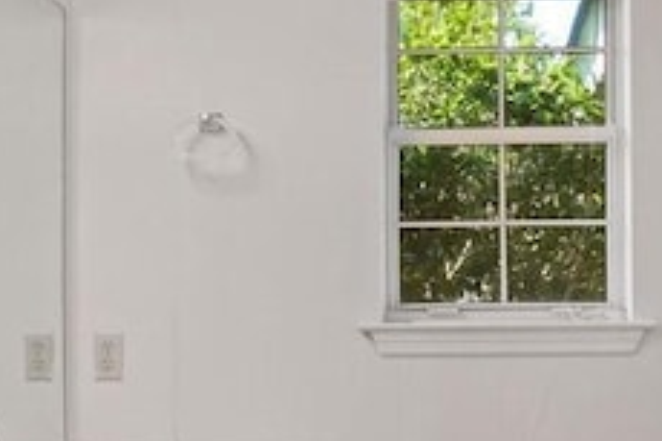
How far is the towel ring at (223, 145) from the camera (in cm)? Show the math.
Edges: (183, 150), (254, 151)
Physical size: about 17.6 cm
Apparent size = sqrt((254 - 183)^2 + (151 - 150)^2) = 71 px
Focal length: about 950 px
Distance from the camera = focal length * physical size / apparent size = 950 * 17.6 / 71 = 235.5 cm
